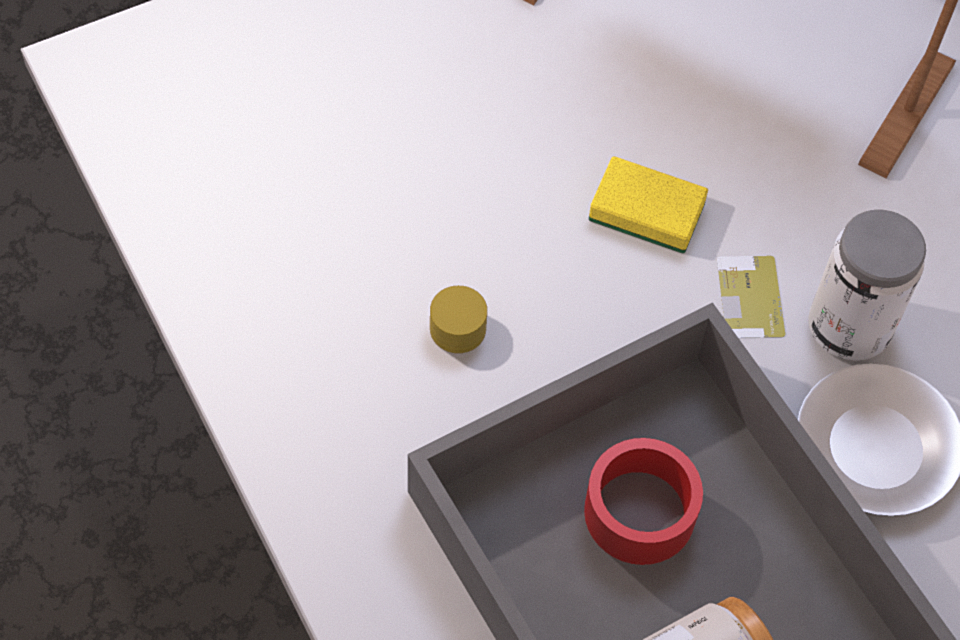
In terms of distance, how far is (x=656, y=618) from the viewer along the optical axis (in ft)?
4.934

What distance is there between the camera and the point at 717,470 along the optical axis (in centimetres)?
157.2

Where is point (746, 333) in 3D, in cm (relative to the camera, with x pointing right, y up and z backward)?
(24.1, -1.2, -164.3)

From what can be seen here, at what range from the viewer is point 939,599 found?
152.3 cm

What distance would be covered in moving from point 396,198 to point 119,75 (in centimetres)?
30.4

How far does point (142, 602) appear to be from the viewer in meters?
2.438

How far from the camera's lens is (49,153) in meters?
2.792

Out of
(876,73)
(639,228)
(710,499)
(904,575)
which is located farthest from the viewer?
(876,73)

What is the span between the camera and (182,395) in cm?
259.4

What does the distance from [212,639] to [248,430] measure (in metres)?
0.911

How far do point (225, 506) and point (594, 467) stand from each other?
1098 millimetres

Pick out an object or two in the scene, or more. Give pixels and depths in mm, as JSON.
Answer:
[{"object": "cylinder", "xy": [458, 319], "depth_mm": 1602}, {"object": "jar", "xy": [867, 284], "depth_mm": 1526}]

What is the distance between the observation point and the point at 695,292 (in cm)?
166.4

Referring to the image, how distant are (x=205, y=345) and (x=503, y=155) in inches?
13.39

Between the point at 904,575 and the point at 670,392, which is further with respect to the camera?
the point at 670,392

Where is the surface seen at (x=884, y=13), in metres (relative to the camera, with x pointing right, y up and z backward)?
(0.407, 0.308, -1.832)

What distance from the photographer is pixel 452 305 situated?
1.609 metres

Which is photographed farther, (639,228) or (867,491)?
(639,228)
